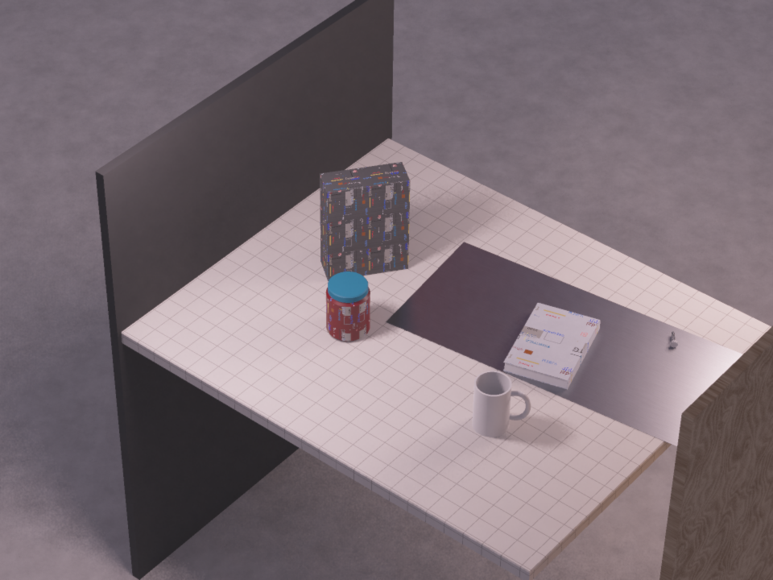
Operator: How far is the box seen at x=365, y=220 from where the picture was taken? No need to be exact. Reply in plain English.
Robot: It's roughly 4.2 metres from the lens.
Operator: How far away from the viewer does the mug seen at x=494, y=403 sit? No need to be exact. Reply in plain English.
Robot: It's 3.9 metres away.
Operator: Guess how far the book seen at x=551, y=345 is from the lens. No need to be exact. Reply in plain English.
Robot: Approximately 4.1 metres.
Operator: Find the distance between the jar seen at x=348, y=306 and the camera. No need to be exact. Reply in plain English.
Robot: Its depth is about 4.1 metres.
